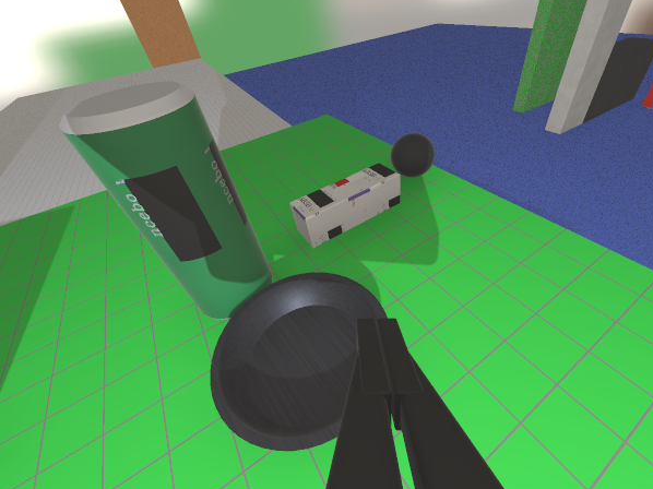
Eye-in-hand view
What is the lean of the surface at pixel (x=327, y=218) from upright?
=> About 0 degrees
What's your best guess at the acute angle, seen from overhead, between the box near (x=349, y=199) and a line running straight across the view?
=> About 30 degrees
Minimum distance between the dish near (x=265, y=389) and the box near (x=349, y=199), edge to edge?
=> About 4.3 cm
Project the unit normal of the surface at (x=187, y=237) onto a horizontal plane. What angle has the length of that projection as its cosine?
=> About 0 degrees
